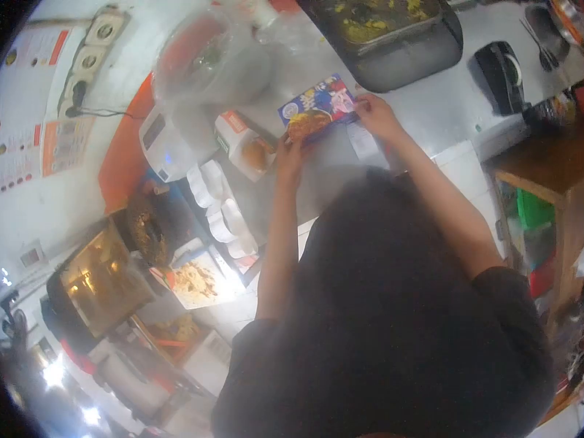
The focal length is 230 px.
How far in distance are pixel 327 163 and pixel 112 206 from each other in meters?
1.088

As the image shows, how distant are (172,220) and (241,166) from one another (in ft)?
1.476

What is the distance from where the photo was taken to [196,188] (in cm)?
63.5

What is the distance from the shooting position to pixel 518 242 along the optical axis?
81.6cm

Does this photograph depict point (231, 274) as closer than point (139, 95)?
No

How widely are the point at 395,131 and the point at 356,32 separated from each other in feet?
1.054

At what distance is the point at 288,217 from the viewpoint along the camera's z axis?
1.513 feet

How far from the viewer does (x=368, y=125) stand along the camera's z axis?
382mm

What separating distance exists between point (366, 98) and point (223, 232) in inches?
20.79

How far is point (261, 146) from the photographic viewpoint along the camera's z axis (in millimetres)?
590

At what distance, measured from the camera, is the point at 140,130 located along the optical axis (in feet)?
1.833

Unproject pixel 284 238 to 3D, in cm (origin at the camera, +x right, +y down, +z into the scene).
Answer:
(-1.5, 3.9, 45.3)

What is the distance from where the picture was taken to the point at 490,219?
1.158 m

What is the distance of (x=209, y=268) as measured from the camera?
870 mm

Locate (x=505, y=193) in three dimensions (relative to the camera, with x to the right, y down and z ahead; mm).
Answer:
(1230, -138, 853)

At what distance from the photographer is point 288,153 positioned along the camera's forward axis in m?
0.473

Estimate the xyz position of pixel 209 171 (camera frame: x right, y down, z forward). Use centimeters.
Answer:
(-26.8, -15.1, 68.4)

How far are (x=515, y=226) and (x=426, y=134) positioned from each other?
40.77 inches

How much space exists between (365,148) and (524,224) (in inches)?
42.06
